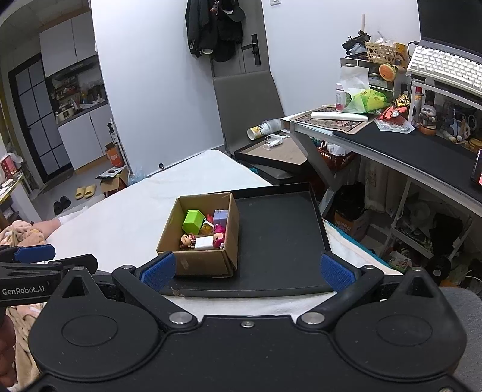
- spatial distance the cardboard box @ [208, 262] to the spot at pixel [190, 171] (m): 0.576
- depth at the cardboard box @ [208, 262] (m): 0.452
- the black tray @ [279, 238] distance to camera (m): 0.570
- depth at the green block @ [193, 220] (m): 0.582
- the white charger @ [205, 242] → the green block @ [193, 220] length (m): 0.072
